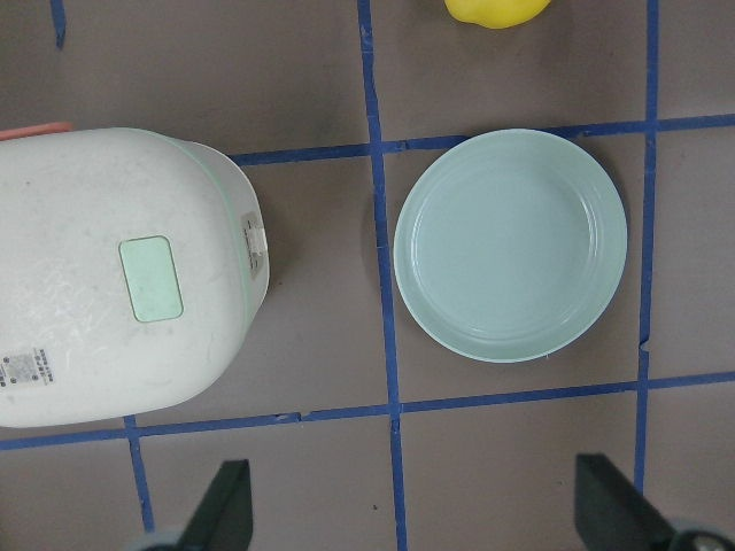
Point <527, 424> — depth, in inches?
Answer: 20.1 in.
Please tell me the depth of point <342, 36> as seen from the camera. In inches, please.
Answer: 17.0 in.
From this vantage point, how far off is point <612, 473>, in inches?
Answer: 5.2 in.
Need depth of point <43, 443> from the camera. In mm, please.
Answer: 495 mm.
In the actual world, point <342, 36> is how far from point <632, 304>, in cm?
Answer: 35.0 cm.
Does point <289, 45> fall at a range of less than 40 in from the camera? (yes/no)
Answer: Yes.
